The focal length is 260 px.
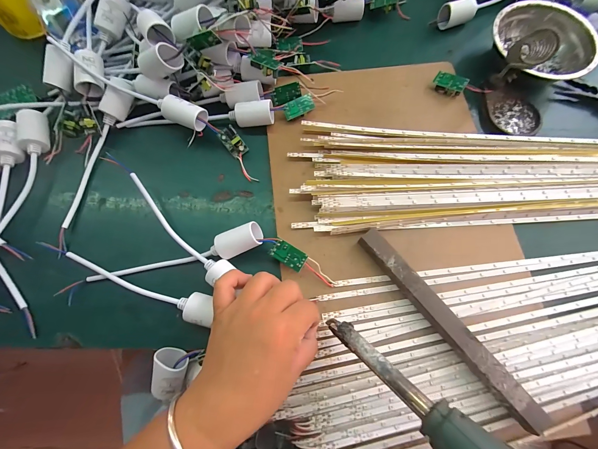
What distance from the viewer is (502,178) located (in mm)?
297

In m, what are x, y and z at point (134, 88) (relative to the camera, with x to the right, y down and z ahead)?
(-0.193, -0.160, 0.304)

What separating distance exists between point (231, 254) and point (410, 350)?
0.202 metres

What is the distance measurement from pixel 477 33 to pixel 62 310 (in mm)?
600

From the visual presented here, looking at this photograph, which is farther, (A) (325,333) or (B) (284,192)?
(B) (284,192)

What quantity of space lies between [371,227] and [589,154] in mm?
271

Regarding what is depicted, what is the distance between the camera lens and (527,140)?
1.023 feet

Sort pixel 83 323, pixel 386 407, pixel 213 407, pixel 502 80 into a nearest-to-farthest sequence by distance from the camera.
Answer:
pixel 213 407 < pixel 386 407 < pixel 83 323 < pixel 502 80

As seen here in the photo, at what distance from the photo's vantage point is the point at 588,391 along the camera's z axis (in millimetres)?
244

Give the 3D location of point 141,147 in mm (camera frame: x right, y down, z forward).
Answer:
(-198, -97, 326)

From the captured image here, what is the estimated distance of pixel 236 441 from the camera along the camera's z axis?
0.177 m

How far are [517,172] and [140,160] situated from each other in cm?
44.6

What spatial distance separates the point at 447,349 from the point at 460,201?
0.155 meters

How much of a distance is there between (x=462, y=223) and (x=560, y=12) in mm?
316

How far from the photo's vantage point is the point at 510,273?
27.7cm

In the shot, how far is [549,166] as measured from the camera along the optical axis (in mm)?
297

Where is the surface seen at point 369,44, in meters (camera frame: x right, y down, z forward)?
(0.103, -0.263, 0.378)

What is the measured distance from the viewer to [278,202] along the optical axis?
298mm

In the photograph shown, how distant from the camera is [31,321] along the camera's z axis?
0.866 ft

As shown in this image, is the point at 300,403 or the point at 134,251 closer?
the point at 300,403

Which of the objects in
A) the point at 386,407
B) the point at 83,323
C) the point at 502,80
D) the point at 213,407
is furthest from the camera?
the point at 502,80

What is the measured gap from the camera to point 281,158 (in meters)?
0.315
